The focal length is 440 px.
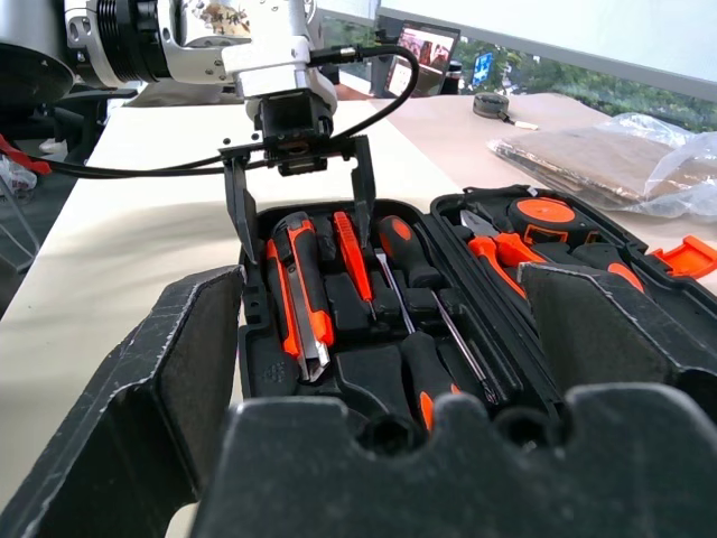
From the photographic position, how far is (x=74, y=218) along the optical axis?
0.383 meters

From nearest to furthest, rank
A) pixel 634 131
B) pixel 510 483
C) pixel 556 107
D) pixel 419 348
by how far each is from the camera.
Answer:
pixel 510 483 < pixel 419 348 < pixel 634 131 < pixel 556 107

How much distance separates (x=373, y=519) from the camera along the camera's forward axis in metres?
0.038

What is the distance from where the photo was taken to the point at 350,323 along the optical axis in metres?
0.264

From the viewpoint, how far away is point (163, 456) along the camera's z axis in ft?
0.201

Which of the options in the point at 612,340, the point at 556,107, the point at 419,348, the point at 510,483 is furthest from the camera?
the point at 556,107

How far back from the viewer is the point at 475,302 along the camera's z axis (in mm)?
270

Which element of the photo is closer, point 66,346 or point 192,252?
point 66,346

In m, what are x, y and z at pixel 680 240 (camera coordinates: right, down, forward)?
(0.307, -0.025, 0.408)

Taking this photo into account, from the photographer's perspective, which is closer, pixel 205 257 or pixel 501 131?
pixel 205 257

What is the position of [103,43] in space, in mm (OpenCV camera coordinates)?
(-153, -138, 269)

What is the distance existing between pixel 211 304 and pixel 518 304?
0.232 m

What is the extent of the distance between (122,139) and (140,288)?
317mm

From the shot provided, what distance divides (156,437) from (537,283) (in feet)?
0.251

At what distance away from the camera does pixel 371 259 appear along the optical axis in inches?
12.54

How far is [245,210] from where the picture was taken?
0.933 feet

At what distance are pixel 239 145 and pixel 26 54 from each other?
0.131 m

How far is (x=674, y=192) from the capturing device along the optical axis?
425 mm

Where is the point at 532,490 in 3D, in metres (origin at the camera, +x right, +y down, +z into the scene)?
(0.016, 0.020, 0.040)

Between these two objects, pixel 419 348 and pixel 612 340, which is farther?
pixel 419 348

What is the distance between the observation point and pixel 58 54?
26.7 cm

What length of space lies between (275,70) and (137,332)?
0.679ft

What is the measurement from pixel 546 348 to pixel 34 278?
35.1 cm
